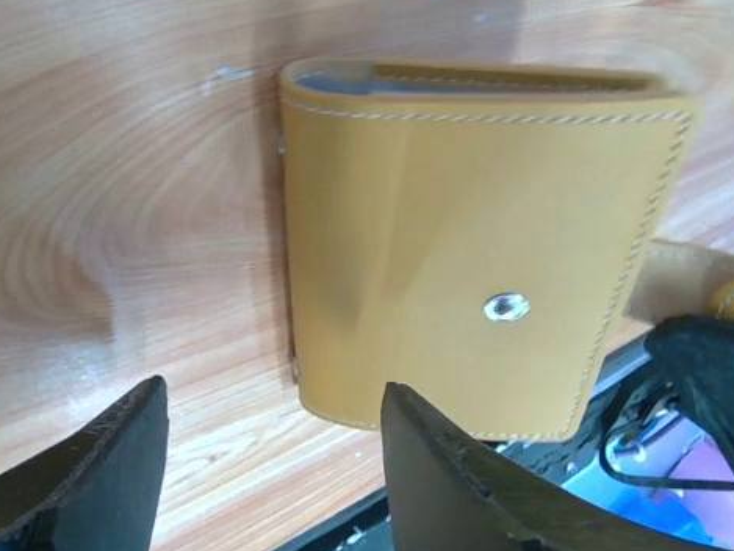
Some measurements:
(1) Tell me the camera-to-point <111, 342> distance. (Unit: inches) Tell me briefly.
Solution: Seen from the camera, point <111, 342> lies at a depth of 5.7 inches.
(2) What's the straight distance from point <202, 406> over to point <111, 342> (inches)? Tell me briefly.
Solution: Going straight from point <202, 406> to point <111, 342> covers 1.7 inches.
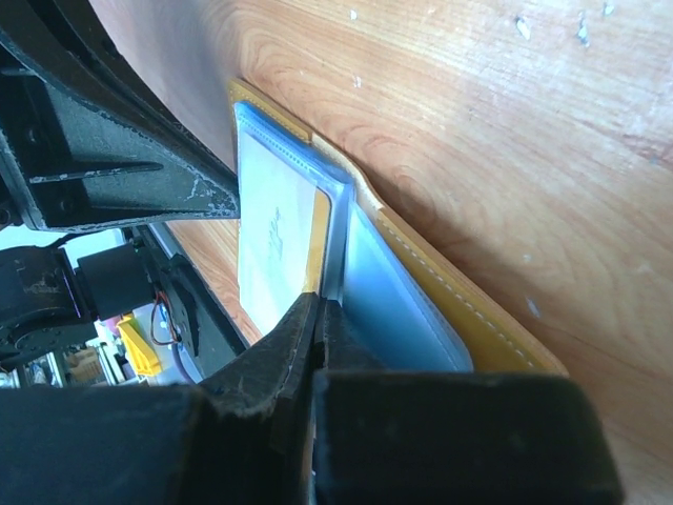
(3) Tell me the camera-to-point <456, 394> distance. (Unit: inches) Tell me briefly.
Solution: Seen from the camera, point <456, 394> lies at a depth of 1.3 inches.
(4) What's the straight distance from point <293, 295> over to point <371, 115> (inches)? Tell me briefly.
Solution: Going straight from point <293, 295> to point <371, 115> covers 2.9 inches.
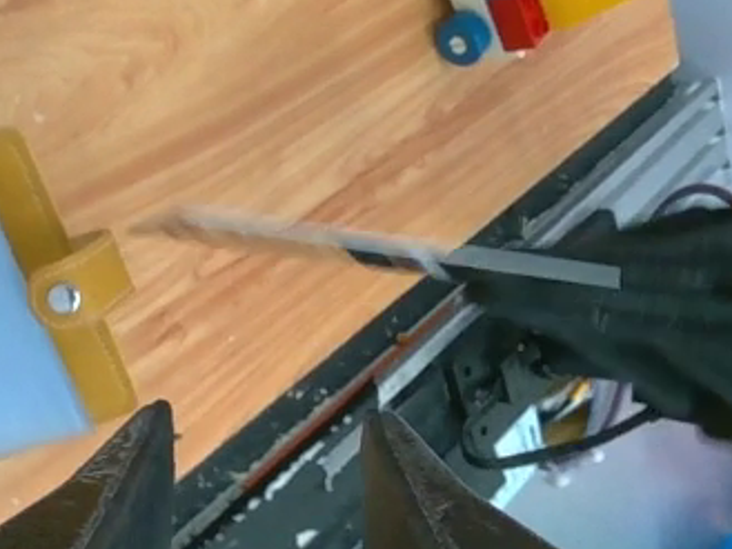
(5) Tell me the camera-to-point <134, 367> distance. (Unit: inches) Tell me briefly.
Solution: Seen from the camera, point <134, 367> lies at a depth of 15.0 inches.
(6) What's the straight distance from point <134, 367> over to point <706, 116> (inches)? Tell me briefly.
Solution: Going straight from point <134, 367> to point <706, 116> covers 22.3 inches.
